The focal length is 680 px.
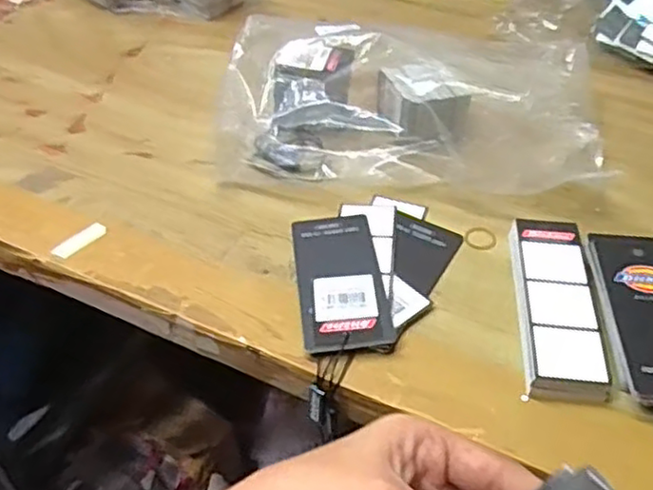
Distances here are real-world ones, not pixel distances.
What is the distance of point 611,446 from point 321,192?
23.1cm

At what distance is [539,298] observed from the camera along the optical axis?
0.376 meters

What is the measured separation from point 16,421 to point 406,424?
816 millimetres

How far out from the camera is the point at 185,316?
1.257 ft

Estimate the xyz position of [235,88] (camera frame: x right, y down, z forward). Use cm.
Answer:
(-6.5, -11.1, 48.0)

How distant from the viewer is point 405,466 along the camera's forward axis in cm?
22.9

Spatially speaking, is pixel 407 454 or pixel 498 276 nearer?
pixel 407 454

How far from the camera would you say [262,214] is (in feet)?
1.450

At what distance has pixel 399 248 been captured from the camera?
41.9 cm

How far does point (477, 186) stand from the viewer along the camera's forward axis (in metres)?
0.468

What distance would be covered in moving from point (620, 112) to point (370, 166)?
23.1 centimetres

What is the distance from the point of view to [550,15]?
60.9 cm

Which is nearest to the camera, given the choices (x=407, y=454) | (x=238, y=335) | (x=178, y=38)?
(x=407, y=454)

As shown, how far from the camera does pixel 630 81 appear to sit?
57.9 cm

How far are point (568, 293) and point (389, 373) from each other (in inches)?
4.42

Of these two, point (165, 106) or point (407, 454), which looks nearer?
point (407, 454)

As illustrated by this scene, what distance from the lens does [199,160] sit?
19.23 inches

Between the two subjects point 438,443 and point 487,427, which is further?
point 487,427

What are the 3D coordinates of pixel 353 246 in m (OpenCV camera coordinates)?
(0.016, 0.001, 0.417)

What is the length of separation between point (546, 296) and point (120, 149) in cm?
31.2

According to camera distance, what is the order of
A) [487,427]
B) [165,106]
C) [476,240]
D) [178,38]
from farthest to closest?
[178,38] > [165,106] > [476,240] > [487,427]

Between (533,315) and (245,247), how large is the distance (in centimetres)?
17.4

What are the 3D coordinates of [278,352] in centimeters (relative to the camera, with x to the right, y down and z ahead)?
(-2.6, 5.8, 36.6)
